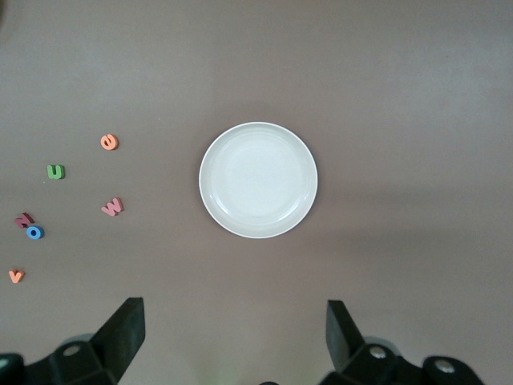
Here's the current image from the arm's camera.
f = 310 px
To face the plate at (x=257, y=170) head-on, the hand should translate 1.3 centimeters right and 5.6 centimeters up.
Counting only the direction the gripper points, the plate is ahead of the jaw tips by 37.9 centimeters.
